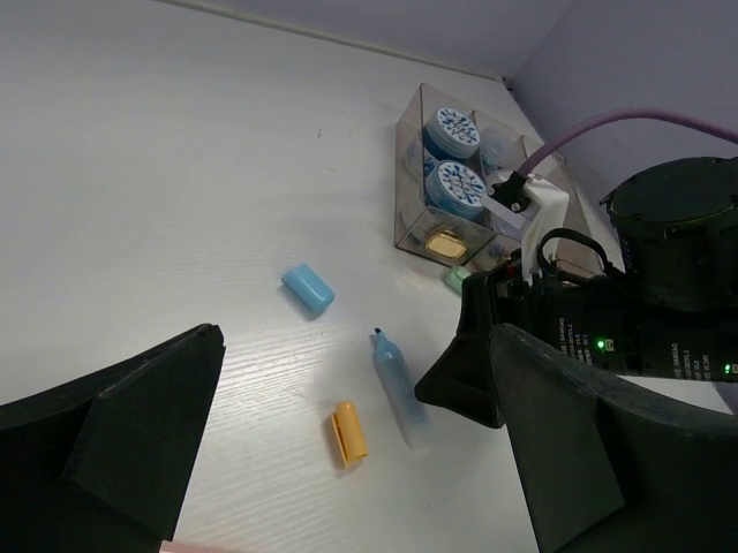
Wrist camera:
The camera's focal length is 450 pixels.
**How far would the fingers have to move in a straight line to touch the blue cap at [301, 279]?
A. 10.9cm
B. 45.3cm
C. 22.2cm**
C

